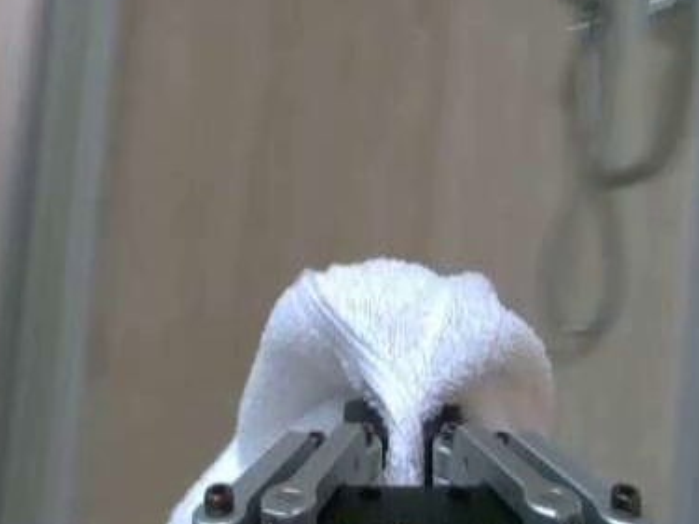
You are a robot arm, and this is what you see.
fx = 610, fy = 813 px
Which is at less depth: the towel at 392,340 or the spot at 185,394?
Answer:
towel at 392,340
Estimate depth: the spot at 481,413. (Unit: centimeters)
Answer:
20.8
Say which is nearer to the lens: the spot at 53,146 or the spot at 478,235.
Answer:
spot at 53,146
The spot at 481,168 and the spot at 573,317: which of them is farther from the lens?
Answer:
spot at 481,168
Is the spot at 220,191 out past 200 cm from the camera? True or false?
Answer:
False.
How long would a straight line from the spot at 481,413 to the towel at 392,340 be in centimeters?
Answer:
3.7
